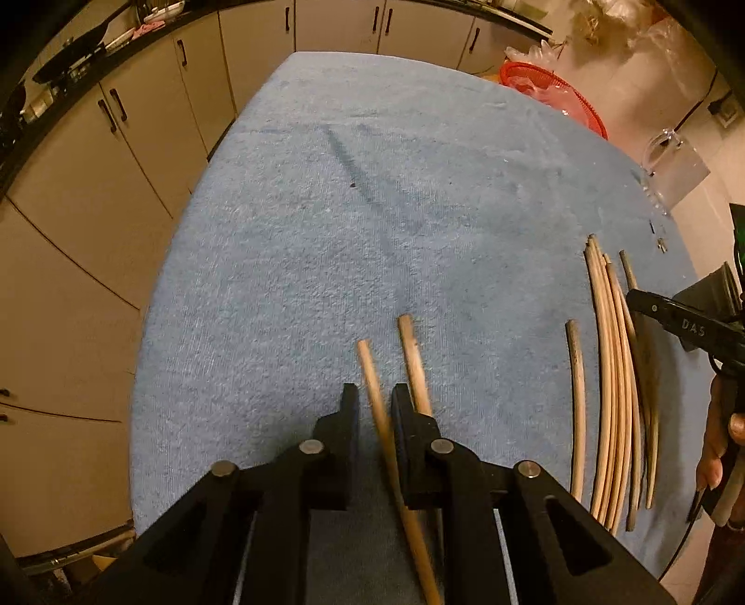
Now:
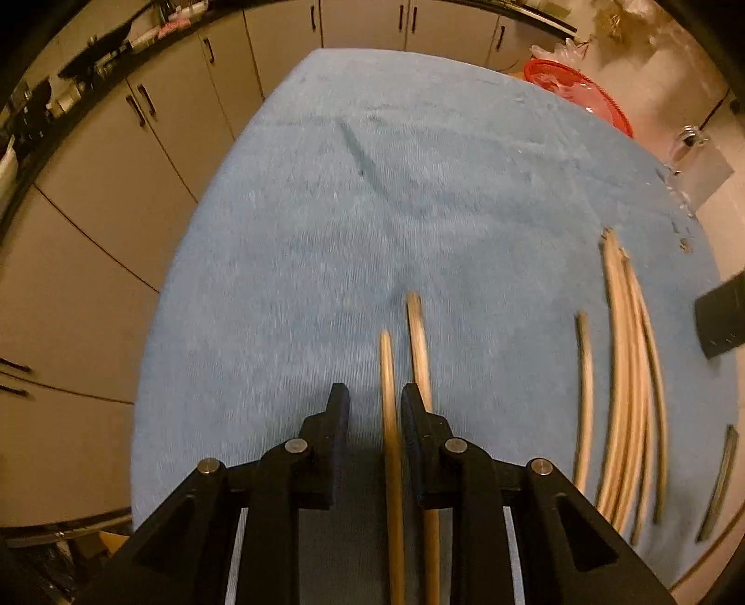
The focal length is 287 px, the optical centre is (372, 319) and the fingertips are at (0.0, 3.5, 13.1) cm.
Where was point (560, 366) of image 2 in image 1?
[552, 374]
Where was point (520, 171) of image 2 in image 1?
[507, 182]
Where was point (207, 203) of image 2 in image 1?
[192, 218]
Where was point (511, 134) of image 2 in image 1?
[495, 143]
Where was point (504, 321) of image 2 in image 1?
[498, 333]
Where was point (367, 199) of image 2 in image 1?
[361, 213]
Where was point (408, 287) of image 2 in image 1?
[409, 305]
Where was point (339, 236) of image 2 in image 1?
[336, 254]
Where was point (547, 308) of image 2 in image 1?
[538, 317]
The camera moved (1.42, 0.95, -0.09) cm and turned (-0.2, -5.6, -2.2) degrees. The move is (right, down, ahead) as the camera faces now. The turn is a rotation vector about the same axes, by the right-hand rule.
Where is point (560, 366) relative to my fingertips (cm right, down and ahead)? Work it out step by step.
Match in image 1: (552, 374)
Lens distortion: large, but it mostly cancels out here
Corrected for the turn = (552, 374) rotated by (0.2, 5.6, 2.2) degrees = (591, 385)
Parallax in x = 591 − 560 = 31 px
Pixels from centre = 591 − 372 = 219 px
Depth = (focal length × move right − pixels from centre × move ahead) / parallax = (287 × 1.42 − 219 × (-0.09)) / 31 = (407.54 − (-19.71)) / 31 = 427.25 / 31 = 13.8 cm
Right of the camera ≈ 10.8 cm
Down from the camera ≈ 2.7 cm
From the fingertips = (right, down, depth) − fingertips = (10.8, 2.7, 13.8) − (0.0, 3.5, 13.1) = (10.8, -0.8, 0.7) cm
Is that point where the fingertips would close? no
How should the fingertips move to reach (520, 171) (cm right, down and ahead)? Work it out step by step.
Match in image 1: (507, 182)
Lens distortion: too large to triangulate
Depth by eye ≈ 18.0 cm
Right of the camera ≈ 11.6 cm
Down from the camera ≈ -11.5 cm
From the fingertips = (right, down, depth) − fingertips = (11.6, -11.5, 18.0) − (0.0, 3.5, 13.1) = (11.6, -15.0, 4.9) cm
Is that point where the fingertips would close? no
